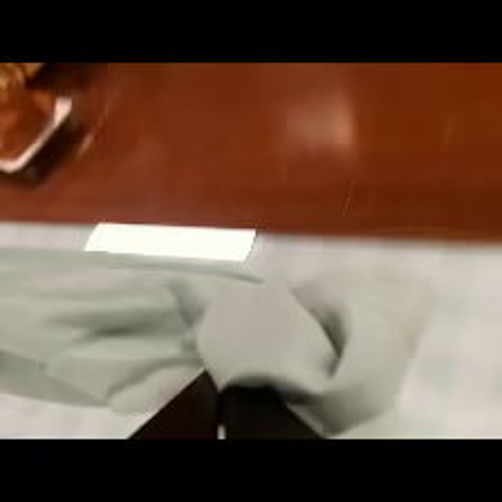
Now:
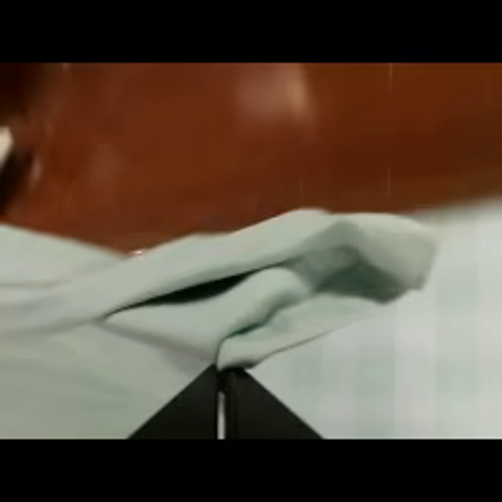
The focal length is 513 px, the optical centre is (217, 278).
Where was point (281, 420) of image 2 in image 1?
on the gripper
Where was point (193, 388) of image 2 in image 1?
on the gripper
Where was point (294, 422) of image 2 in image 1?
on the gripper
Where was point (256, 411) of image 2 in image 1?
on the gripper
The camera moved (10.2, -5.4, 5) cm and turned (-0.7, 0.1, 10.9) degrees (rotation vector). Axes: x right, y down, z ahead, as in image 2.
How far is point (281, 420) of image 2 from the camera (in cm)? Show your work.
Match in image 1: it moves with the camera, so can't triangulate
Depth by eye ~ 14.4 cm
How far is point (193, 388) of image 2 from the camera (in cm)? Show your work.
Match in image 1: it moves with the camera, so can't triangulate
Depth by eye ~ 16.7 cm
